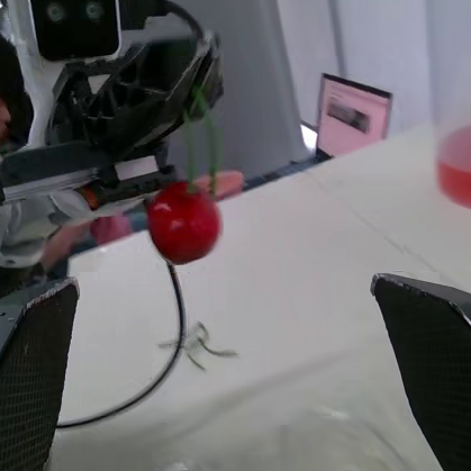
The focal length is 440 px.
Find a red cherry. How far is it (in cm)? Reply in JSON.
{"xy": [183, 215], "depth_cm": 14.5}
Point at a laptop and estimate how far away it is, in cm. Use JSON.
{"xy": [353, 110], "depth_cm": 96.6}
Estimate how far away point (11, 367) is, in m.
0.07
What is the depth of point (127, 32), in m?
0.21
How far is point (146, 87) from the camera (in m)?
0.14
